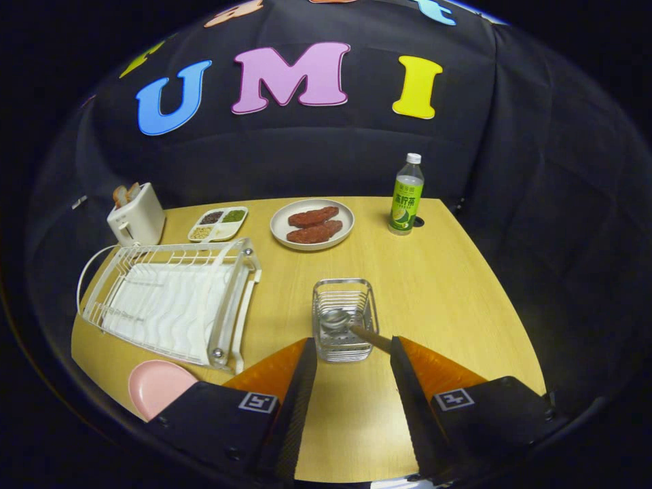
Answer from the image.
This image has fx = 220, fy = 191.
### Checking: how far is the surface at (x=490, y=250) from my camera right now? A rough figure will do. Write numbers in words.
seventy-three centimetres

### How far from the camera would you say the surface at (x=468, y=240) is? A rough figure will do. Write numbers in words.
forty-eight centimetres

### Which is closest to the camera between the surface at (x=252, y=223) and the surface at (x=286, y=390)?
the surface at (x=286, y=390)

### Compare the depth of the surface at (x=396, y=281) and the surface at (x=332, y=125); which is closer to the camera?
the surface at (x=396, y=281)

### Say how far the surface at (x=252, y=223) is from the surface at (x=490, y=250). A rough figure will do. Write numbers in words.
eighty-eight centimetres

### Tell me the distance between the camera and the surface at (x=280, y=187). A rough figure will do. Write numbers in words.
seventy-three centimetres

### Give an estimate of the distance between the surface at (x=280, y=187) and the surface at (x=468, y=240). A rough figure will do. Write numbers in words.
sixty-one centimetres

